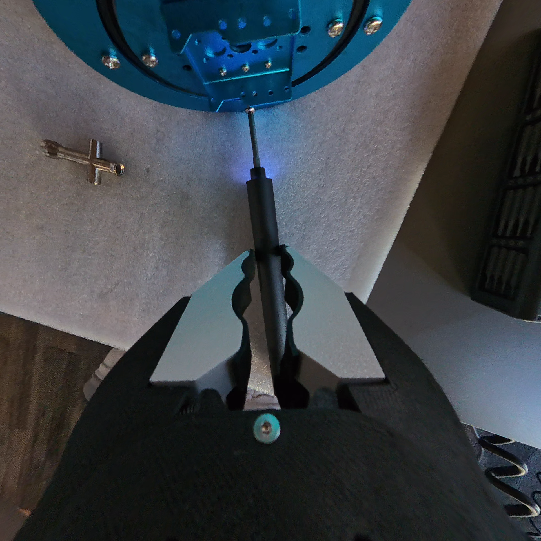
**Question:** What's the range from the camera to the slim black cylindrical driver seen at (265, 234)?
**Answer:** 14.3cm

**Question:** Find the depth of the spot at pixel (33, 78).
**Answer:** 14.0cm

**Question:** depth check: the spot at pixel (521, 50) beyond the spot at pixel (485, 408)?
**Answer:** No

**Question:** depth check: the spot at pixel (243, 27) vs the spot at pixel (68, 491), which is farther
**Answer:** The spot at pixel (243, 27)

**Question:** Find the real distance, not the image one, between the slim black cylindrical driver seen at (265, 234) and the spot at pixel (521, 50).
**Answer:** 18.8cm

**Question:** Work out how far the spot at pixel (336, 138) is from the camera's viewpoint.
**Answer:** 14.5cm

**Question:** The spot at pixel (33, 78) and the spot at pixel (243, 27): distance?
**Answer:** 16.3cm

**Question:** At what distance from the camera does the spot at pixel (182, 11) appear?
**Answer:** 6.5cm

